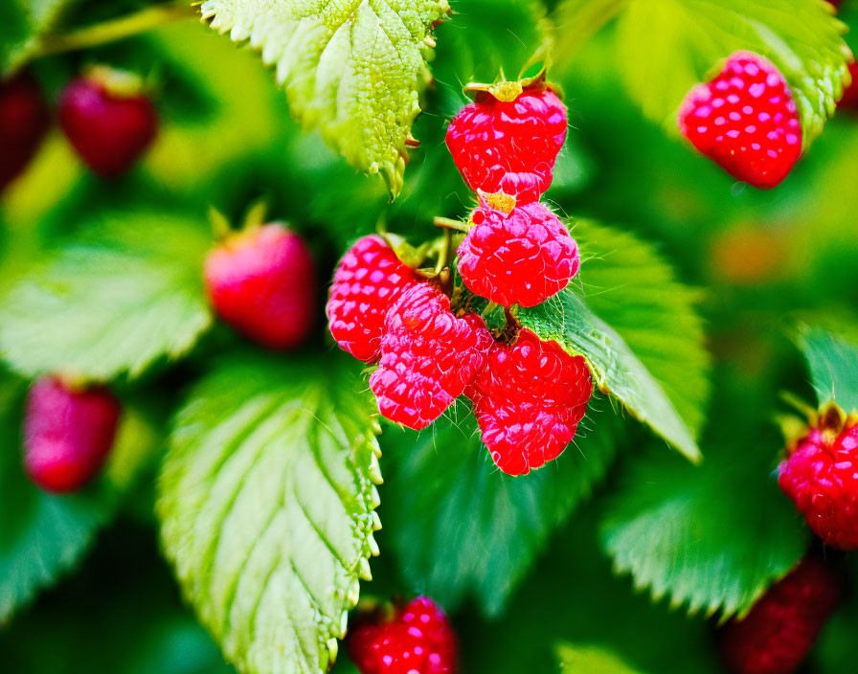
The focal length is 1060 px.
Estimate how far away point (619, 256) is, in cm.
19.9
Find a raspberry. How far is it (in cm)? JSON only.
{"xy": [530, 401], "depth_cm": 16.0}
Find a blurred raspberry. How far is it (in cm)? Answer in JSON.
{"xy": [425, 356], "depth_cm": 15.7}
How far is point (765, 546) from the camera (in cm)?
20.2
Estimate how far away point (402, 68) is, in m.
0.158
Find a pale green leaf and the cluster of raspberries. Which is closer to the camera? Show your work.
Pale green leaf: at (632, 332), depth: about 19.0 cm
Cluster of raspberries: at (493, 271), depth: about 15.3 cm
Compare the depths: 15.3 < 19.0
Closer to the camera: cluster of raspberries
